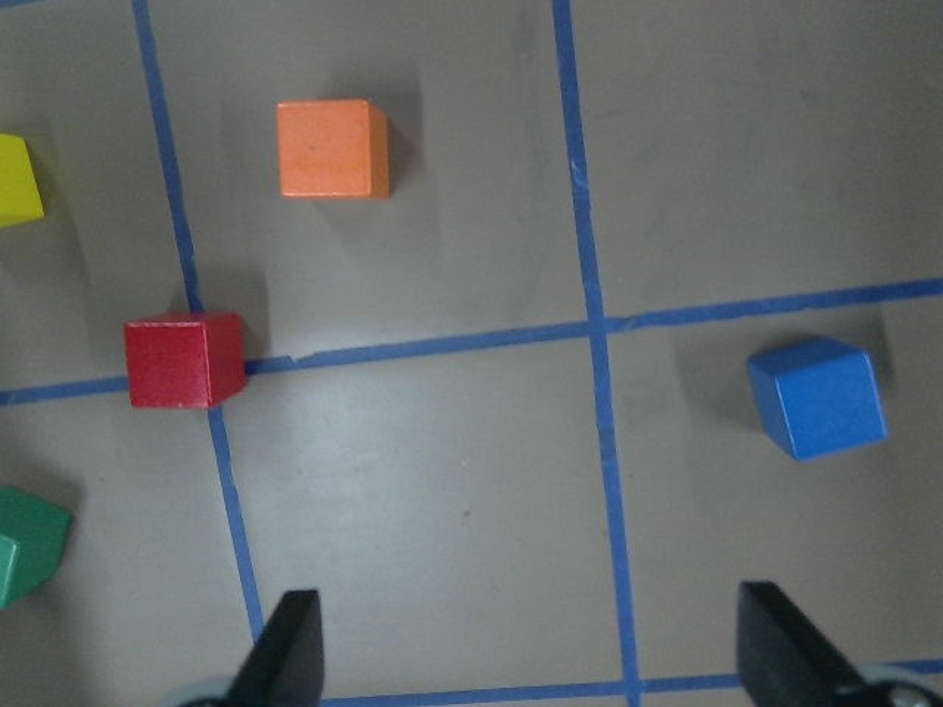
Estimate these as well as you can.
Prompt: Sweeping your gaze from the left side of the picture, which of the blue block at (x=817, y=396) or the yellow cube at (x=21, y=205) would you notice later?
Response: the blue block

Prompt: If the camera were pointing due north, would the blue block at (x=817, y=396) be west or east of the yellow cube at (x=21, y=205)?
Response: east

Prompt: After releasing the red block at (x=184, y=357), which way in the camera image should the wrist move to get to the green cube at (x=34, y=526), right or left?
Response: left

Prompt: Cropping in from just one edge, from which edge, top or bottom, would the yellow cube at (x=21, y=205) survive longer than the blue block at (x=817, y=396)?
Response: bottom

